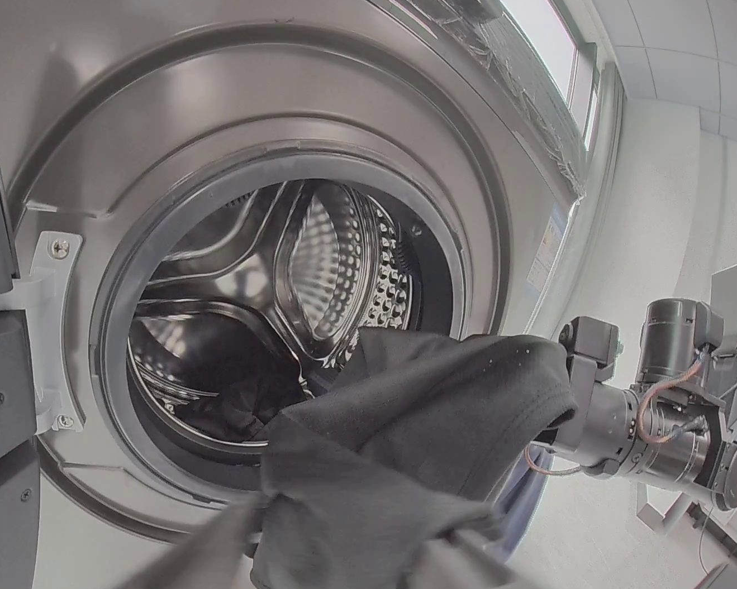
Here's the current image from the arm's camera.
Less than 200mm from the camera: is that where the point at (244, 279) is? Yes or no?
no
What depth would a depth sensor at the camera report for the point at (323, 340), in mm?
About 578mm.
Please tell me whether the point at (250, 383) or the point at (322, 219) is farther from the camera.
The point at (322, 219) sits farther back.
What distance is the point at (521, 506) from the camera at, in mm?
Around 496mm.
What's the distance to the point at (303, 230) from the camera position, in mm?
The depth is 480mm.
